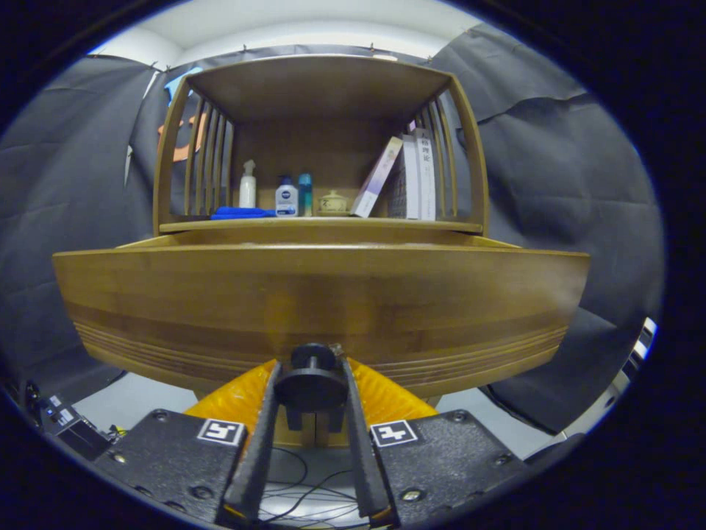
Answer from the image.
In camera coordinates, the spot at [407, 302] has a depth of 14.4 centimetres.
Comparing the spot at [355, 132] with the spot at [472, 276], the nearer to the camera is the spot at [472, 276].
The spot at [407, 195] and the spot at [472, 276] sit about 40.7 centimetres from each other.
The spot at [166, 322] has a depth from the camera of 12.5 centimetres.
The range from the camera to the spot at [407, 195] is 50.5 centimetres.
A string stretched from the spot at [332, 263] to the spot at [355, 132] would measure 65.9 centimetres.
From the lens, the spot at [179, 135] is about 70.9 centimetres away.
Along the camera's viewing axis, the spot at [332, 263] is 13.1 centimetres out.
